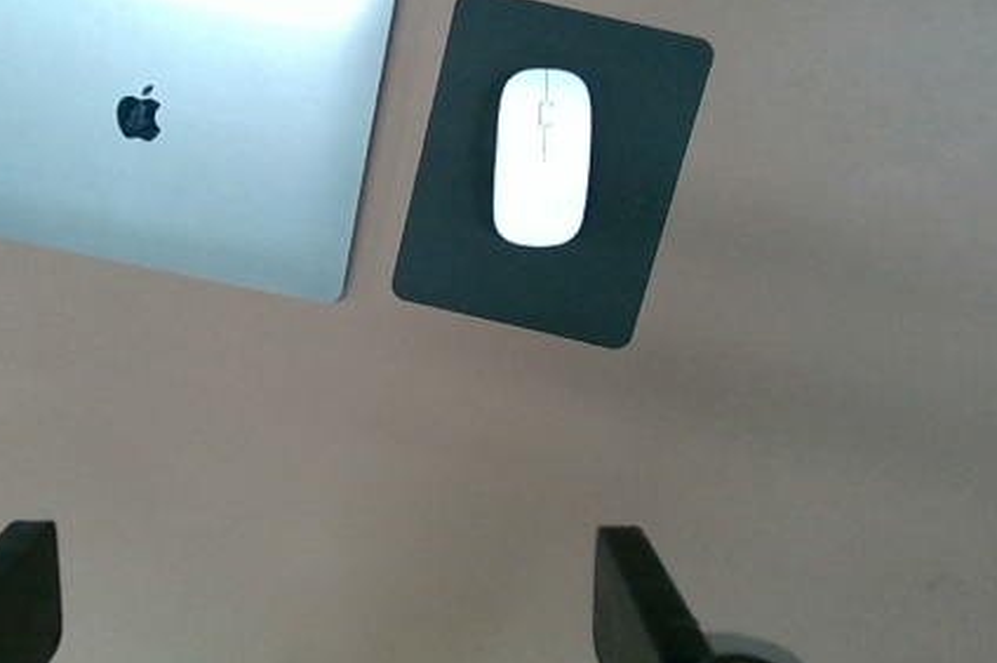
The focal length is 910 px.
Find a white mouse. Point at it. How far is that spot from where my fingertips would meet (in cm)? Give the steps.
Where the fingertips would meet: at (326, 573), depth ≈ 16.4 cm
White mouse: at (542, 184), depth ≈ 56.4 cm
Forward = object depth − fingertip depth = 56.4 − 16.4 = 40.0 cm
Right of the fingertips ≈ 10.8 cm
Down from the fingertips ≈ -9.0 cm
Total distance = √(forward² + right² + down²) = √(40.0² + 10.8² + (-9.0)²) = 42.4 cm
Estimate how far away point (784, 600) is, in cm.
64.5
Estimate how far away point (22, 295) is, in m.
0.64
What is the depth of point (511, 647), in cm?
66.7
